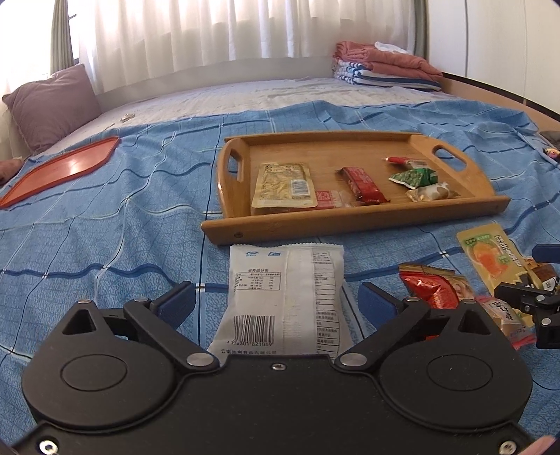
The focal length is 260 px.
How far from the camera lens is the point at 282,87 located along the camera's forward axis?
1.124 meters

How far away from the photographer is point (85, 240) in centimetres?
24.0

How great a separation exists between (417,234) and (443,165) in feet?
0.653

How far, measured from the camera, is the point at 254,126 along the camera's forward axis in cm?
50.7

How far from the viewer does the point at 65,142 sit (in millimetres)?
803

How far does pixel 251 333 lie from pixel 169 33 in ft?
5.408

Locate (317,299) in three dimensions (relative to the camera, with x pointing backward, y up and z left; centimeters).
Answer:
(-15.1, -4.7, -2.3)

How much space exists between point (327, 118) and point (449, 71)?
1.212m

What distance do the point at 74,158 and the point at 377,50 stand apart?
1.383 meters

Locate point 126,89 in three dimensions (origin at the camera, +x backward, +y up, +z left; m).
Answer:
(-1.273, 0.813, 0.941)

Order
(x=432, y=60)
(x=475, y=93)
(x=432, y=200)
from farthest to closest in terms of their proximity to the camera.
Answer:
1. (x=432, y=60)
2. (x=475, y=93)
3. (x=432, y=200)

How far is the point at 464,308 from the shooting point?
78 mm

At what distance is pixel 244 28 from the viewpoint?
1.208 metres

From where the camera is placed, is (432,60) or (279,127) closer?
(279,127)

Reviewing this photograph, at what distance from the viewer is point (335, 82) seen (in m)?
1.276

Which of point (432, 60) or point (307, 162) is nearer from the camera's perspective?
point (307, 162)

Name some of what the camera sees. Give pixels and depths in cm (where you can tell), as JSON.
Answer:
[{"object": "purple pillow", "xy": [53, 105]}, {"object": "red packet", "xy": [431, 287], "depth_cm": 14.5}, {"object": "orange tray", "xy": [67, 168], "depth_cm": 47.9}, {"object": "white snack packet", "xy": [284, 294], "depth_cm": 15.5}, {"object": "wooden tray", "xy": [350, 222], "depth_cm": 23.5}]

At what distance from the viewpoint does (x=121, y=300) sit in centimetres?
17.0
